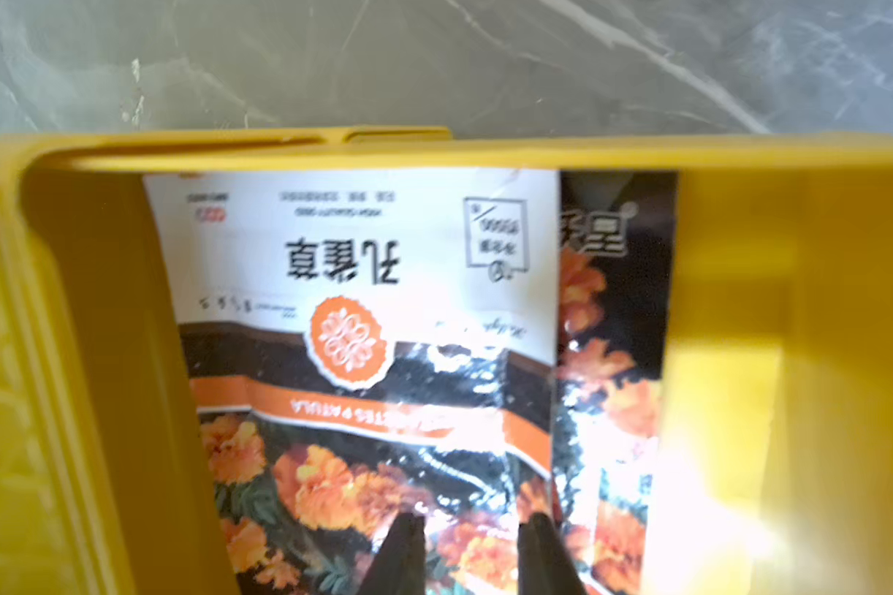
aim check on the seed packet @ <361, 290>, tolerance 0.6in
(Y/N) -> N
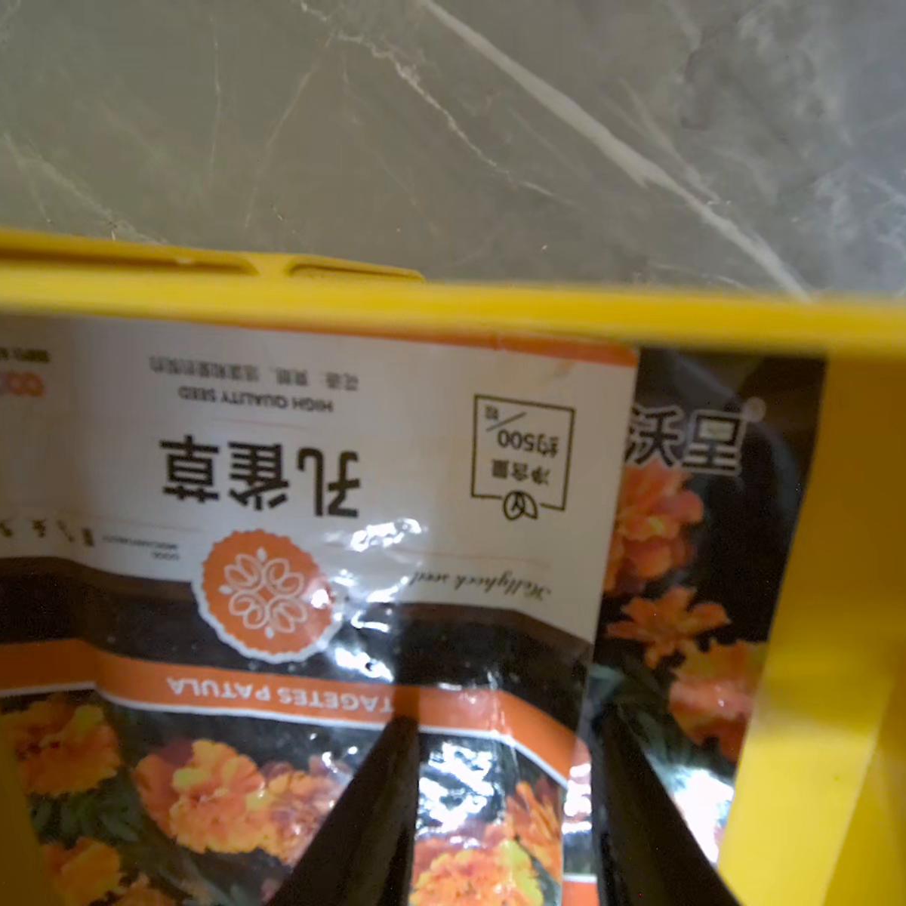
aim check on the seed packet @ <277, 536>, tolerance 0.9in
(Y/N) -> N
